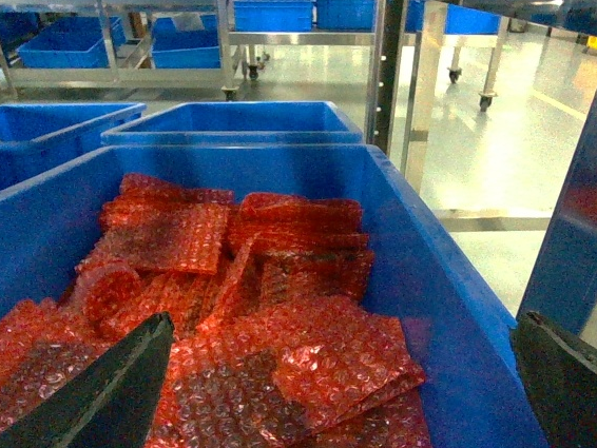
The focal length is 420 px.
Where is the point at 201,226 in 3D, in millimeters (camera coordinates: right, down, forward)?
(-101, 2, 446)

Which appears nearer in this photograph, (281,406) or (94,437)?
(94,437)

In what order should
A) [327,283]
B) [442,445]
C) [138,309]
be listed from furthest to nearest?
1. [327,283]
2. [138,309]
3. [442,445]

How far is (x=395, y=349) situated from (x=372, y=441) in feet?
0.197

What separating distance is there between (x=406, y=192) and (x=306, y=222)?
13.9 cm

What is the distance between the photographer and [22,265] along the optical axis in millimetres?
364

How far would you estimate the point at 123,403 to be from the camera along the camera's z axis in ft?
0.256

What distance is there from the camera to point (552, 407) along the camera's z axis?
0.086 meters

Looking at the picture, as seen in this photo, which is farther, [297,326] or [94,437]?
[297,326]

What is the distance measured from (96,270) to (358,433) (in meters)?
0.270

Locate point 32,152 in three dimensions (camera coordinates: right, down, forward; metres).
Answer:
(-0.352, -0.095, 0.561)

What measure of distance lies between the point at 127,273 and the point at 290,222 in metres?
0.183

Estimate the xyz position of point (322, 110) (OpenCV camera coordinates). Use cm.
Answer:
(5.5, -26.4, 98.5)

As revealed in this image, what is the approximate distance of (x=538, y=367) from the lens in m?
0.090

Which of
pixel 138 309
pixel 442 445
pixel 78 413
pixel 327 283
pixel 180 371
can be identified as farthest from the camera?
pixel 327 283

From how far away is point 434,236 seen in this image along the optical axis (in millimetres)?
268

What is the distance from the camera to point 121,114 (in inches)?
33.36

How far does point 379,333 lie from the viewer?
11.15 inches

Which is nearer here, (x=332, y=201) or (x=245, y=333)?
(x=245, y=333)

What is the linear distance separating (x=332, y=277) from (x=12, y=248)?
290mm

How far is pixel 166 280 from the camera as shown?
0.375m

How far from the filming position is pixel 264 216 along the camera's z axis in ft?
1.525

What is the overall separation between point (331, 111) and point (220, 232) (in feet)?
1.595
